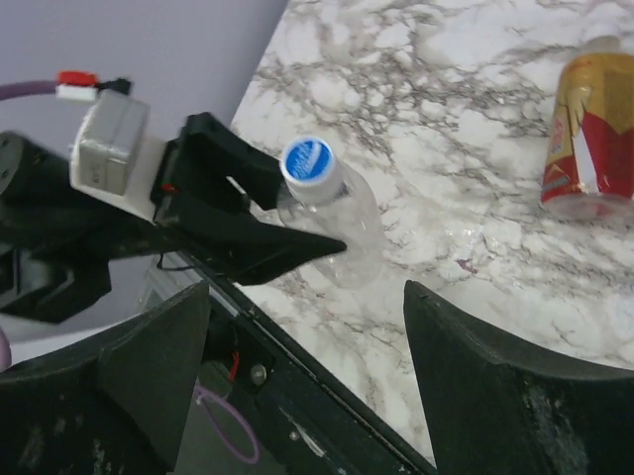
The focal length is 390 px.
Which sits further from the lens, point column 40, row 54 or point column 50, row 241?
point column 40, row 54
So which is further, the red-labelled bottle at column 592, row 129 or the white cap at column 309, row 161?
red-labelled bottle
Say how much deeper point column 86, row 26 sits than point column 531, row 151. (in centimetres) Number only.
14.2
